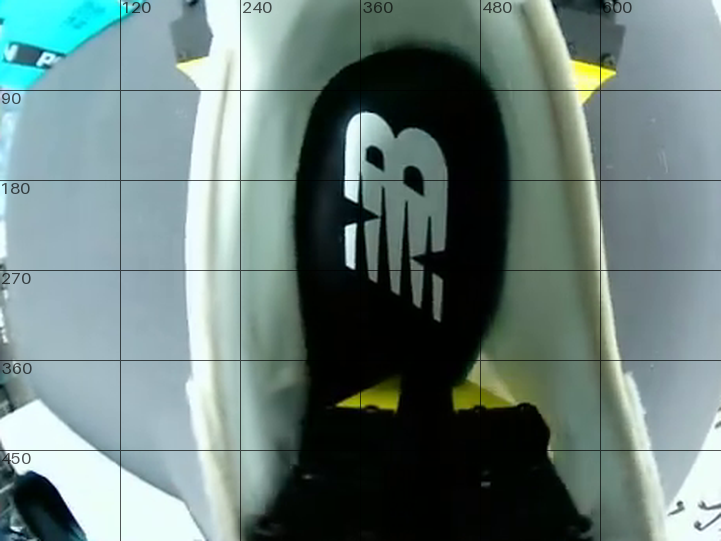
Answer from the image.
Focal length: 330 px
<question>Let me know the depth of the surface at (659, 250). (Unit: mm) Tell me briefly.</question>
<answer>Close to 108 mm.</answer>
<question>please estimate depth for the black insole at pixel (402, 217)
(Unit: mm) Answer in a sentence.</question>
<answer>It's 93 mm away.</answer>
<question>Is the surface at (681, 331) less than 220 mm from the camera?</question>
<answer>yep</answer>
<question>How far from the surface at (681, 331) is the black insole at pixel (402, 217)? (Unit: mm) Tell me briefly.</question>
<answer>Roughly 162 mm in a straight line.</answer>
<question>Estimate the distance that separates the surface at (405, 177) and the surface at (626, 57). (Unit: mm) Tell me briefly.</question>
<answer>138 mm or so.</answer>
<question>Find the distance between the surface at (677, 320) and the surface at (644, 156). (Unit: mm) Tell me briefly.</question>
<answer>Roughly 88 mm in a straight line.</answer>
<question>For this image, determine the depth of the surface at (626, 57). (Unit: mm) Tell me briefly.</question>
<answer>Approximately 96 mm.</answer>
